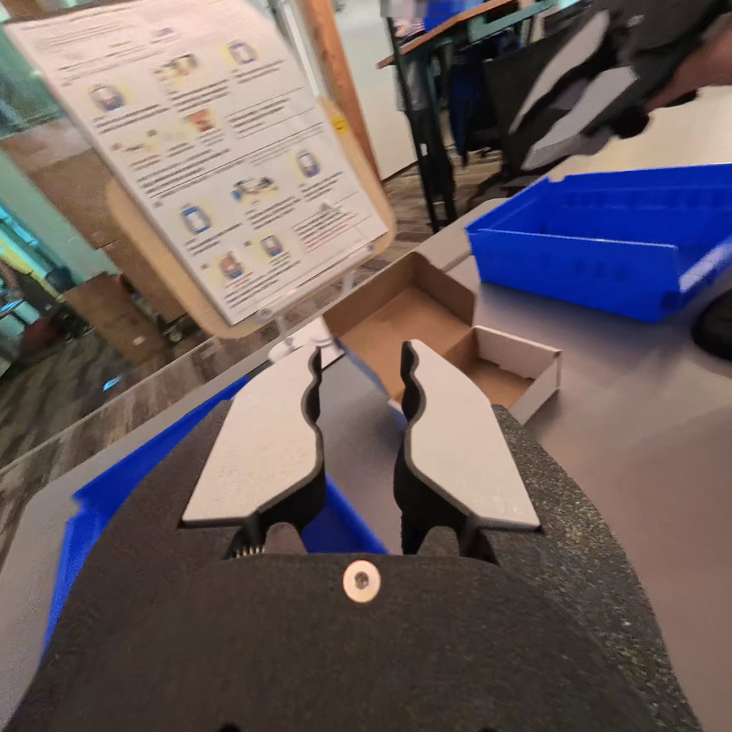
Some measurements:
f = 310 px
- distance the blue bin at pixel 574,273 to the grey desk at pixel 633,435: 223 mm
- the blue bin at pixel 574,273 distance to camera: 402 mm
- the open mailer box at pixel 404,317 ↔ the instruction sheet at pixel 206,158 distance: 319 mm
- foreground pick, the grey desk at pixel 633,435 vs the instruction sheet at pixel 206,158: The grey desk
